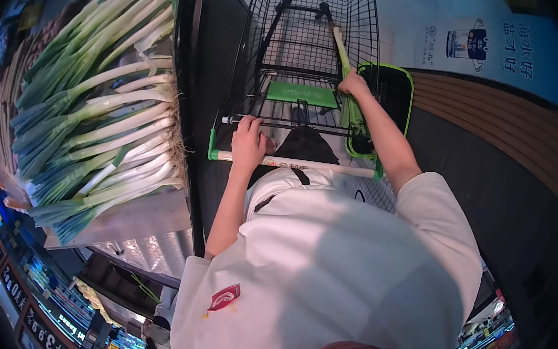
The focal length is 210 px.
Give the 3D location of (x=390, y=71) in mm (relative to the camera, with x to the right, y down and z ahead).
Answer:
(704, -638, 1029)

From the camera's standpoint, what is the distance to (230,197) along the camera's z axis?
0.50 metres

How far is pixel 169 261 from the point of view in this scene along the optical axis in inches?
32.17

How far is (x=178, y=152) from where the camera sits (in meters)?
0.57

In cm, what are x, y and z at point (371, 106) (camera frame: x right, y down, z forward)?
(22.7, -16.4, 44.7)

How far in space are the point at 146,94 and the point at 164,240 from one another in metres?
0.62

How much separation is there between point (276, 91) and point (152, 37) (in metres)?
0.49

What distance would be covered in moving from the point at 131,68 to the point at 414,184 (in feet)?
2.35

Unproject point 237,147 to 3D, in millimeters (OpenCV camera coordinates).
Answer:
(-110, -71, 529)

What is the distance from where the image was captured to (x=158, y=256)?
2.559ft

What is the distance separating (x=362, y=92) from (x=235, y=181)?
403 mm

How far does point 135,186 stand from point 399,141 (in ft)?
2.46

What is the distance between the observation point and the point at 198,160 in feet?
2.23

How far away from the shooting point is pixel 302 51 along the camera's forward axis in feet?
2.85

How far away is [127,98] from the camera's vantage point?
0.43 meters

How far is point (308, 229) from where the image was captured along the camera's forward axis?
30.8 cm

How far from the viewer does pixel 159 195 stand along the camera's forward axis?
25.65 inches

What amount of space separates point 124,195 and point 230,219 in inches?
14.87
